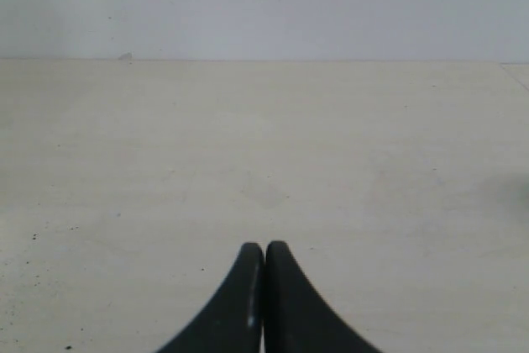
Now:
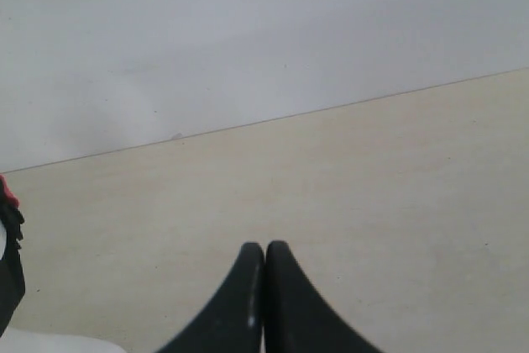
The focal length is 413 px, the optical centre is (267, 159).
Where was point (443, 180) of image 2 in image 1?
[396, 122]
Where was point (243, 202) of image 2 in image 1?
[181, 112]
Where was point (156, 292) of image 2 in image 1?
[49, 164]
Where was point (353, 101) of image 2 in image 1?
[317, 59]
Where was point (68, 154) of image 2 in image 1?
[1, 49]
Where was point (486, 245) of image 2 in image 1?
[432, 172]
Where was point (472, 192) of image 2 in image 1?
[424, 134]
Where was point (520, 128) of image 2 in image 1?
[477, 99]
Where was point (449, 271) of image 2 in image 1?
[390, 186]
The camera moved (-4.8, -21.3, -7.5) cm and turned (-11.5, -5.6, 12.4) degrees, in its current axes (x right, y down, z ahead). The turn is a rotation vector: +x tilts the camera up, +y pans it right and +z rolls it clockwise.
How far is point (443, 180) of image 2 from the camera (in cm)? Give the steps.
Match in image 1: (396, 122)
Lens distortion: small
With the camera's turn undone = (396, 122) rotated by (11.5, 5.6, -12.4) degrees = (428, -1)
Disparity in y = -1 − 180 = -181 px
Pixels from centre = -1 − 159 = -160 px
Depth = (focal length × move down − pixels from centre × move ahead) / disparity = (413 × (-21.3) − (-160) × (-7.5)) / (-181) = (-8796.9 − 1200) / (-181) = -9996.9 / (-181) = 55.2 cm
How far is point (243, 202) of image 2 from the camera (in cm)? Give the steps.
Match in image 1: (181, 112)
Lens distortion: small
With the camera's turn undone = (181, 112) rotated by (11.5, 5.6, -12.4) degrees = (202, 43)
Disparity in y = 43 − 202 = -159 px
Pixels from centre = 43 − 159 = -116 px
Depth = (focal length × move down − pixels from centre × move ahead) / disparity = (413 × (-21.3) − (-116) × (-7.5)) / (-159) = (-8796.9 − 870) / (-159) = -9666.9 / (-159) = 60.8 cm
